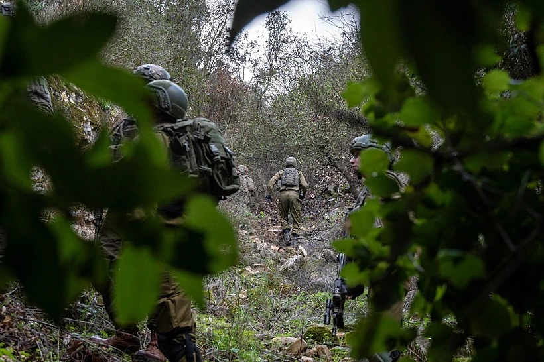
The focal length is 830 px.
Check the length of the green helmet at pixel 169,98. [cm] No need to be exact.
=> Maybe 27 centimeters.
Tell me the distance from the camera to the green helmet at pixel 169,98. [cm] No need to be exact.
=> It's roughly 472 centimeters from the lens.
